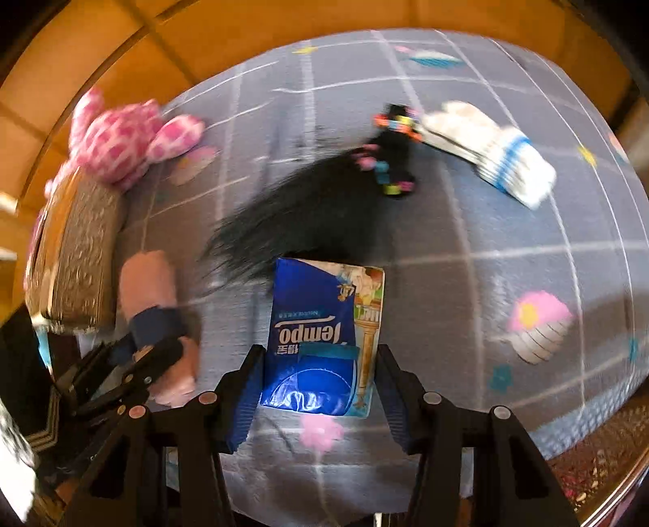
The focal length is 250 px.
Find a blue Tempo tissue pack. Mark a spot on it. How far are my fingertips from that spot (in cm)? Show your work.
Where the fingertips would meet: at (321, 351), depth ≈ 12.9 cm
Blue Tempo tissue pack: at (320, 324), depth ≈ 11.0 cm
Ahead = object depth - fingertip depth = 11.0 - 12.9 = -1.9 cm
Right of the fingertips ≈ -0.1 cm
Down from the fingertips ≈ -1.8 cm
Total distance = √(ahead² + right² + down²) = √((-1.9)² + (-0.1)² + (-1.8)²) = 2.6 cm
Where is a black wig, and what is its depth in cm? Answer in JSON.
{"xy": [308, 211], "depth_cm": 14.8}
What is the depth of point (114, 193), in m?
0.21
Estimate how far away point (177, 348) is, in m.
0.15
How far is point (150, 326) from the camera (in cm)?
15.9
